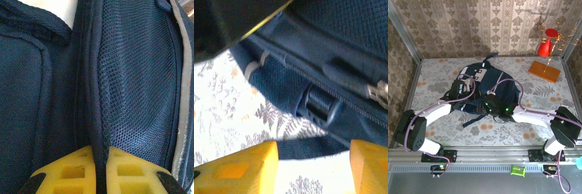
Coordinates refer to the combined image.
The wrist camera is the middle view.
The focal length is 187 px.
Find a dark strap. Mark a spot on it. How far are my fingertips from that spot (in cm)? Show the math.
Where the fingertips would meet: pixel (313, 150), depth ≈ 9.3 cm
Dark strap: pixel (310, 149), depth ≈ 21.2 cm
Ahead = object depth - fingertip depth = 21.2 - 9.3 = 11.9 cm
Right of the fingertips ≈ -0.3 cm
Down from the fingertips ≈ 4.4 cm
Straight-line distance = √(ahead² + right² + down²) = √(11.9² + (-0.3)² + 4.4²) = 12.7 cm
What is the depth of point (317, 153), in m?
0.207
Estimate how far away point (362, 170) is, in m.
0.074
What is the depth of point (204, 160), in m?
0.307
